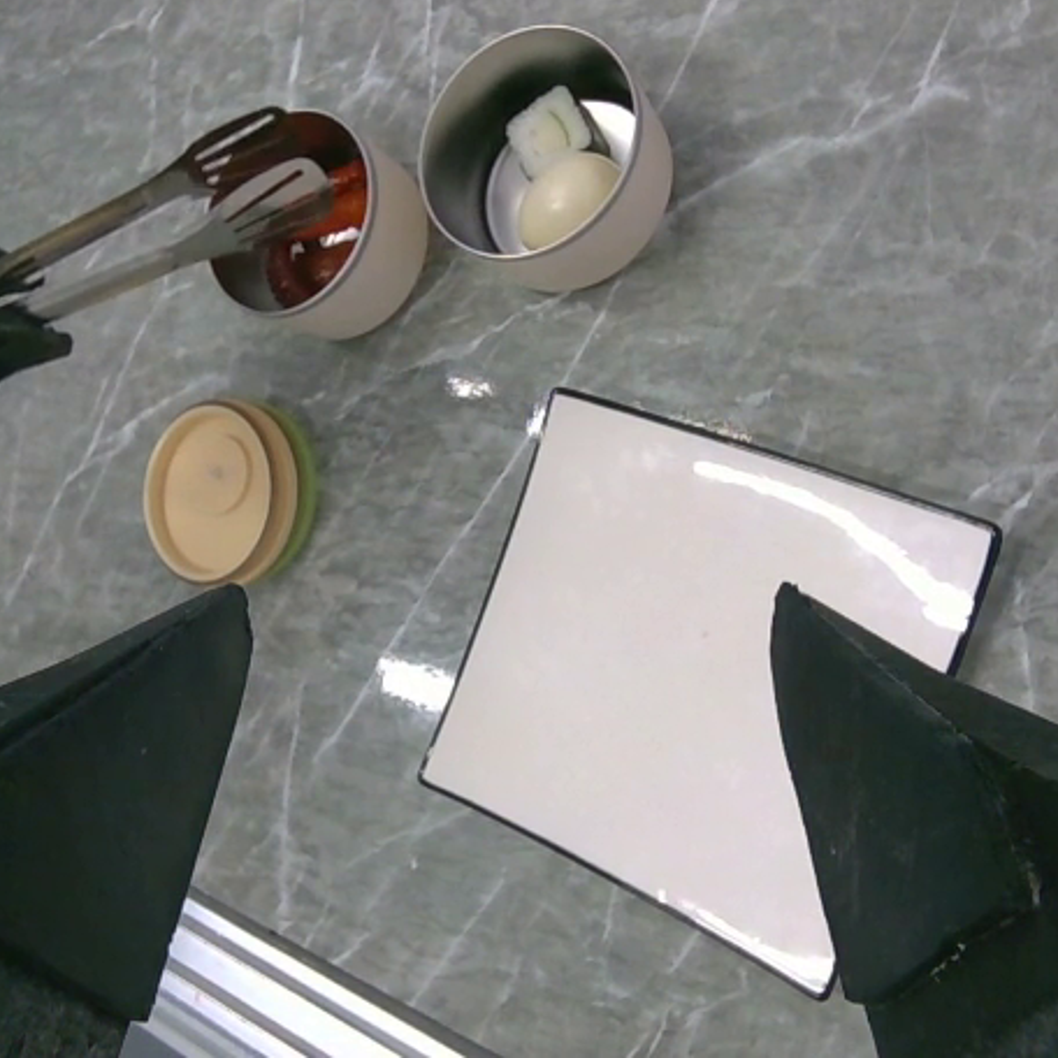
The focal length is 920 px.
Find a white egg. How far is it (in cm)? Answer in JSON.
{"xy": [562, 198], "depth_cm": 44.2}
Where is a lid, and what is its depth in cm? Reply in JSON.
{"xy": [207, 483], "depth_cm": 54.5}
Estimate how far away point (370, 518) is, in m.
0.527
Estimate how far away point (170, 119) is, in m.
0.628
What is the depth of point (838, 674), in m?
0.114
